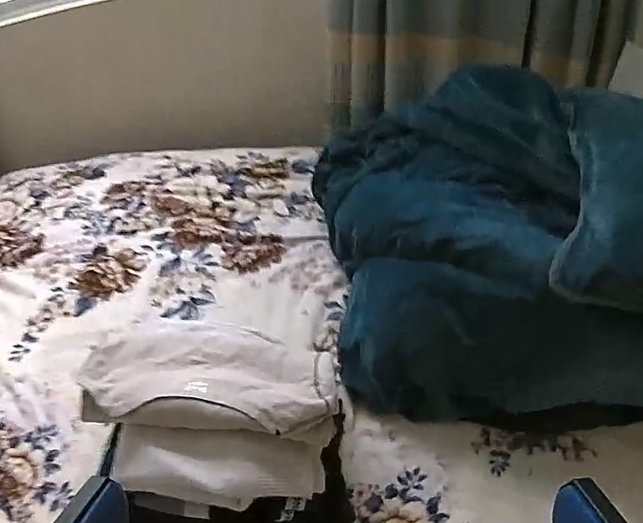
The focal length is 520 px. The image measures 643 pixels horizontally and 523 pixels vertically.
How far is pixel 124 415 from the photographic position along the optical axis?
63.8 cm

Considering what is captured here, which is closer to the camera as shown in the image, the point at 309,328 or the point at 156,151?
the point at 309,328

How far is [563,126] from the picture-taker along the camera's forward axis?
91.9 centimetres

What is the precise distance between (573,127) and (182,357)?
2.696ft

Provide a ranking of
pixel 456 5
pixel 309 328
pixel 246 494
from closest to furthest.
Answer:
pixel 246 494 → pixel 309 328 → pixel 456 5

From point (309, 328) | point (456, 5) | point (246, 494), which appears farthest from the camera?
point (456, 5)

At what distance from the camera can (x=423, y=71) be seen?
60.74 inches

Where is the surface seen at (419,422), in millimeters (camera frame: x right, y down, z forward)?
(166, 270, 838)

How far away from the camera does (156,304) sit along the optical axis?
1071mm

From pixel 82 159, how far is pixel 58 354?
1.154m

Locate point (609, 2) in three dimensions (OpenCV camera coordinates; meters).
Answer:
(0.906, -0.877, 1.342)

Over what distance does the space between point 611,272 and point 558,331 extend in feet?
0.399

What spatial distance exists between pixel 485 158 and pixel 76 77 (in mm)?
1495

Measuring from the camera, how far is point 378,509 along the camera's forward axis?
0.711 metres

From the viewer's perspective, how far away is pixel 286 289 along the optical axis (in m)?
1.091

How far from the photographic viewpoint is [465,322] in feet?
2.492

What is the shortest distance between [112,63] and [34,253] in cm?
77.3

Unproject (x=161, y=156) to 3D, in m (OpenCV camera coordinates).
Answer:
(-0.531, -0.359, 1.648)

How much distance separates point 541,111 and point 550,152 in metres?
0.130

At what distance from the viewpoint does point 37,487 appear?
0.704m

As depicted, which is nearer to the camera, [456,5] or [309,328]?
[309,328]

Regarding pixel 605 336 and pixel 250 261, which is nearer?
pixel 605 336

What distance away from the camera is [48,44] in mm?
1598
